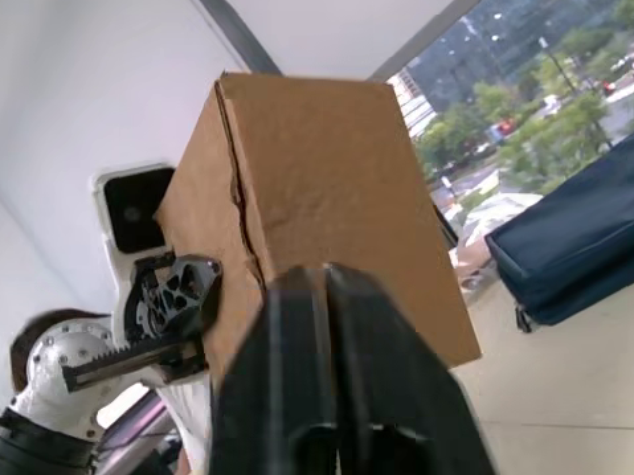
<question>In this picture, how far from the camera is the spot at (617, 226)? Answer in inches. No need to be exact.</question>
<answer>~19 inches</answer>
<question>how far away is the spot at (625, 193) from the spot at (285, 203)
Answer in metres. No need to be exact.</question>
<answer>~0.51 metres</answer>
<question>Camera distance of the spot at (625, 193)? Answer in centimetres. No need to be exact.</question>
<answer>~53 centimetres</answer>
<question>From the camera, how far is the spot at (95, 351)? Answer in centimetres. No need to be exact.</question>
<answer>~28 centimetres</answer>
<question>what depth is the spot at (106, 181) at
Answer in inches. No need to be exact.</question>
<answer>~10 inches</answer>
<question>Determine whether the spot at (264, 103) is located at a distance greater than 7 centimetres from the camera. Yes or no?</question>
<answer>yes</answer>
